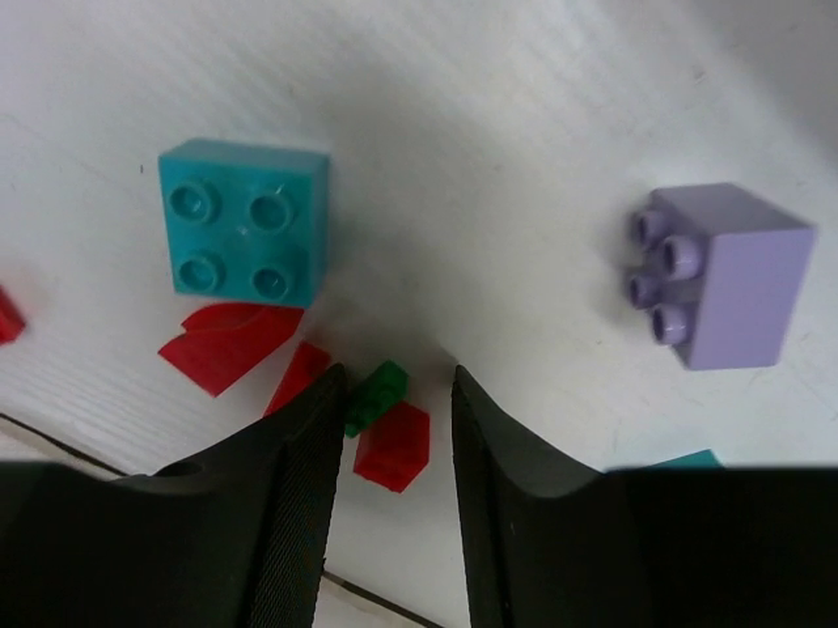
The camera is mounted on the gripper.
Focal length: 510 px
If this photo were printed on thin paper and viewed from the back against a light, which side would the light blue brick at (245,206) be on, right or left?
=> right
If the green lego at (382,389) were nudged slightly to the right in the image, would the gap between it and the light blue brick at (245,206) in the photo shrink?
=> no
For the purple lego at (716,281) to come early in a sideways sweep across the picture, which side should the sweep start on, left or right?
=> right
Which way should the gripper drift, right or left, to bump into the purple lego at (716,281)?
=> right
